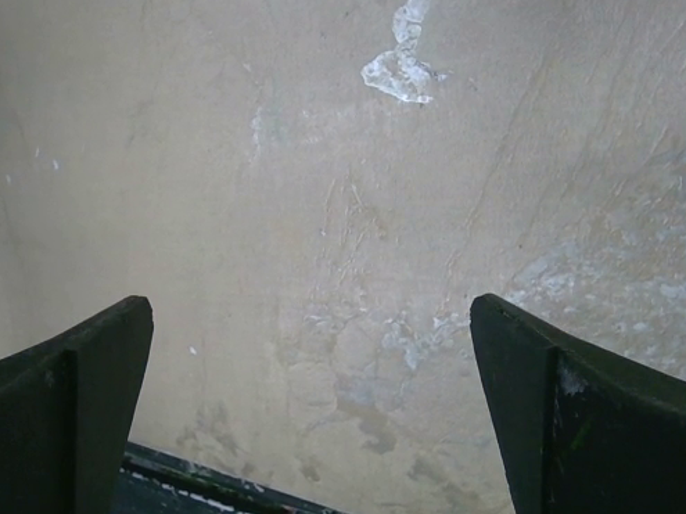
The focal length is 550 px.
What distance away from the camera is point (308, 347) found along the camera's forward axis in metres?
0.303

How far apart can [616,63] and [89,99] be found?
293mm

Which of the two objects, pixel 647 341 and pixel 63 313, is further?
pixel 63 313

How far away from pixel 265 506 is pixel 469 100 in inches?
11.79

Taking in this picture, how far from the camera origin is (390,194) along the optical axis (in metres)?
0.247

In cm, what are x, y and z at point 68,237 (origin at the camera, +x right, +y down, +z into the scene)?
(-20.4, -1.4, 39.2)

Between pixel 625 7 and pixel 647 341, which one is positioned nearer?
pixel 625 7

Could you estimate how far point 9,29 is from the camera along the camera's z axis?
0.351 metres

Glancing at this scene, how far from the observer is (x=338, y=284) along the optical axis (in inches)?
10.92

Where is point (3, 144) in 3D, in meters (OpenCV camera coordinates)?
(-0.260, -0.086, 0.398)

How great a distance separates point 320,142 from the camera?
0.838 feet

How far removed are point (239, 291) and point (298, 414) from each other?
0.268ft

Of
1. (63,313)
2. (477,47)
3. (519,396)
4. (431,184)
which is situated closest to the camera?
(519,396)

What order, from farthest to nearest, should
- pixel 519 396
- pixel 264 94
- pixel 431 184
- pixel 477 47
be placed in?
pixel 264 94, pixel 431 184, pixel 477 47, pixel 519 396

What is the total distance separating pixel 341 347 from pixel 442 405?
59mm

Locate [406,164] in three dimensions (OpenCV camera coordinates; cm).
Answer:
(2.7, -4.0, 23.8)

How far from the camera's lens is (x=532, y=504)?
4.43 inches

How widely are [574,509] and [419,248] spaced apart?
16.0cm

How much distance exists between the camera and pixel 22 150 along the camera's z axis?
387 millimetres

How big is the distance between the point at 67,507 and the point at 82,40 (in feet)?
0.989

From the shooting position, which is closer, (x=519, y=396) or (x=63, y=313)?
(x=519, y=396)

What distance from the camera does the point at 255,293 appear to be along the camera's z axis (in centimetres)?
31.0

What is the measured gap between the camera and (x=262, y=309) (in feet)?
1.023
